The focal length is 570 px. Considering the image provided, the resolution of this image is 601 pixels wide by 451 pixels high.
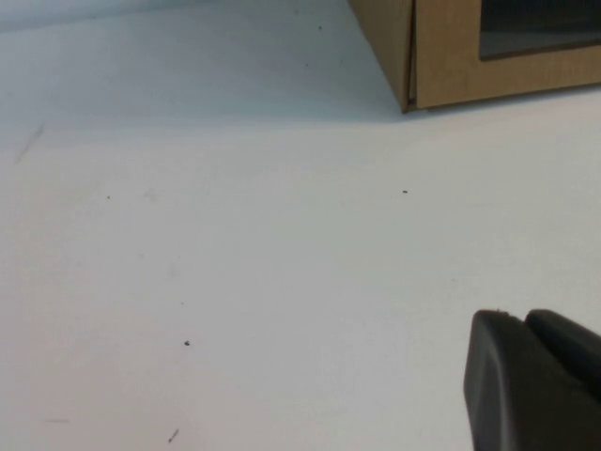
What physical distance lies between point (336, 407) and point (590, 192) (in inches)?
8.50

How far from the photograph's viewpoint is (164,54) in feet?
1.973

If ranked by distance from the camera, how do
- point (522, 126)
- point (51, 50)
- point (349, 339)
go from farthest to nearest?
1. point (51, 50)
2. point (522, 126)
3. point (349, 339)

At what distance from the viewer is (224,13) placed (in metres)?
0.671

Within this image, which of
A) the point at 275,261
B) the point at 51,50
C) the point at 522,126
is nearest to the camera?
the point at 275,261

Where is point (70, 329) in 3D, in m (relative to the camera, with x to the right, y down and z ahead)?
(-0.126, 0.055, 0.321)

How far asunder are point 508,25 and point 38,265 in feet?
1.195

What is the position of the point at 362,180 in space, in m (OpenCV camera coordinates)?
(0.046, -0.035, 0.394)

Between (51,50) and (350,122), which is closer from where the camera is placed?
(350,122)

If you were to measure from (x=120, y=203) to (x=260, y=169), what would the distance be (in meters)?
0.102

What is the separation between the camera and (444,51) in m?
0.419

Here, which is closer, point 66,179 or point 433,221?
point 433,221

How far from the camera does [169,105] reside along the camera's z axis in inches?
20.19

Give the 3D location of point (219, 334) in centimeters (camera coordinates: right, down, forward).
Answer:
(-4.1, 5.5, 30.6)

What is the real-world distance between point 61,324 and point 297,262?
0.138 m

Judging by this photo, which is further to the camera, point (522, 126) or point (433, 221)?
point (522, 126)

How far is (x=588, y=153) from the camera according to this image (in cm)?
38.9

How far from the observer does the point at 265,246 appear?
1.162 ft

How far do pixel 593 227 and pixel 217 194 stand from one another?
0.239 metres

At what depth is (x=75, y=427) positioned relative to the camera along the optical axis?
274 mm

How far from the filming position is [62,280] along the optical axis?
0.352m

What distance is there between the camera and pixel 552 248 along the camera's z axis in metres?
0.325

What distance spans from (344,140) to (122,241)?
179 mm
